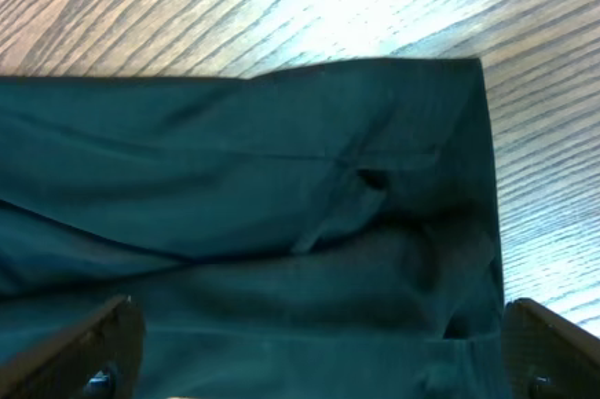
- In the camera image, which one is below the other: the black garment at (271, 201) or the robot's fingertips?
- In the camera image, the robot's fingertips are below the black garment at (271, 201).
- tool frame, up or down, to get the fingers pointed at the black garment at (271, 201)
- Move down.
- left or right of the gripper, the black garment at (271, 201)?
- Going by the photo, left.
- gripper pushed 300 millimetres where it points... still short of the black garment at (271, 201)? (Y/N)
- N
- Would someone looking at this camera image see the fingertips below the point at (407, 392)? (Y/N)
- N.
